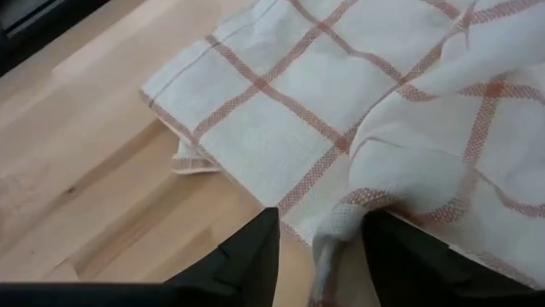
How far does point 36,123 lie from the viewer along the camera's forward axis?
0.24 meters

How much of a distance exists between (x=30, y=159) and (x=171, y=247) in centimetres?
13.3

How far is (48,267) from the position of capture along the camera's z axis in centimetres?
19.8

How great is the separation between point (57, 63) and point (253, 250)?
275 millimetres

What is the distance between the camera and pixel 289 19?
0.726ft

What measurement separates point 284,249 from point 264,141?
0.200 ft

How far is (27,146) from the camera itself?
0.780 ft

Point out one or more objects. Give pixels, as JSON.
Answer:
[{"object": "towel", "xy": [338, 243]}]

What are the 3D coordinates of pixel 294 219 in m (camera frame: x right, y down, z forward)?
(0.012, 0.034, 0.159)

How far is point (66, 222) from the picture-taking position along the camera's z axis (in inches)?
8.15

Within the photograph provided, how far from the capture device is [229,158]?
18.3 centimetres

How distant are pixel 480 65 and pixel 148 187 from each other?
0.647 ft

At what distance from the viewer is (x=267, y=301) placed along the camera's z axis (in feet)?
0.24

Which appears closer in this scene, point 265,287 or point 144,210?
point 265,287

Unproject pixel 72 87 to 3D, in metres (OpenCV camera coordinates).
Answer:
(-0.154, -0.051, 0.251)

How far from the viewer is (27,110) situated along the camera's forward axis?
25.1 centimetres

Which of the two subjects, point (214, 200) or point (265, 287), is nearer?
point (265, 287)

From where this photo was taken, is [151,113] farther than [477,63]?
Yes
